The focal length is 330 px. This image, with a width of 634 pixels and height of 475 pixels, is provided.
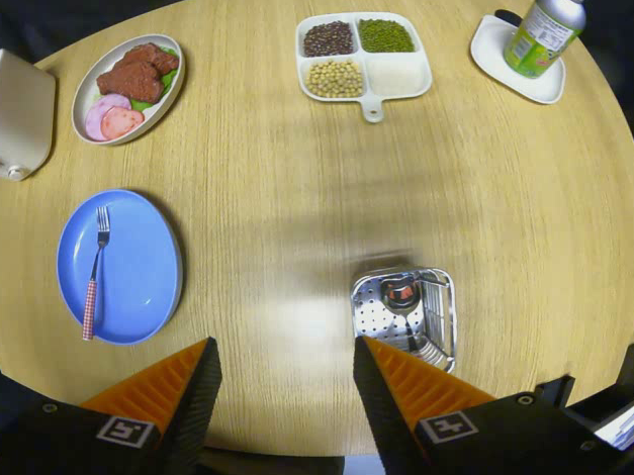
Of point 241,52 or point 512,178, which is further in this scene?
point 241,52

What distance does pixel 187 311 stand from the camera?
340 mm

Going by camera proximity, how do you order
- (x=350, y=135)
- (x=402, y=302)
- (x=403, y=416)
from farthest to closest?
1. (x=350, y=135)
2. (x=402, y=302)
3. (x=403, y=416)

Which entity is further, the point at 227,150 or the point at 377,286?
the point at 227,150

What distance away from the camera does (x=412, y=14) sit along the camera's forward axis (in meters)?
0.339

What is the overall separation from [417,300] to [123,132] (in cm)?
41.7

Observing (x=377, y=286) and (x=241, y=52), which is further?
(x=241, y=52)

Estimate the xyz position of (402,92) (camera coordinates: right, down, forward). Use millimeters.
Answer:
(99, -181, 326)

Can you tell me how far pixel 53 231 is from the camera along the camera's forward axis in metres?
0.378

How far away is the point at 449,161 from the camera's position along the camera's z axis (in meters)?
0.320

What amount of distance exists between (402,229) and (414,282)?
0.064m

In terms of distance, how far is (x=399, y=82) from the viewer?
0.328 metres

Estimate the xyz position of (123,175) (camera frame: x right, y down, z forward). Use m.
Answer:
(-0.249, -0.089, 0.370)

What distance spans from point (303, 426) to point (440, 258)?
0.258m

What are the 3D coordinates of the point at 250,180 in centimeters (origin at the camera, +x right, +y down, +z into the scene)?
(-7.1, -7.0, 34.5)

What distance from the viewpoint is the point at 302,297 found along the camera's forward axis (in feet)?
1.073

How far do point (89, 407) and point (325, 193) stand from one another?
0.968 feet

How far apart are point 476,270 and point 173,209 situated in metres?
0.338

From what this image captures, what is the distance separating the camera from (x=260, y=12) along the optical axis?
37.1cm

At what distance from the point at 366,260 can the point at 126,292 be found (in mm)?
279

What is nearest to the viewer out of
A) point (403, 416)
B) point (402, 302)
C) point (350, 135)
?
point (403, 416)

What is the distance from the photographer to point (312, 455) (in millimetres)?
314

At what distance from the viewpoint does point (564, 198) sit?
298 mm
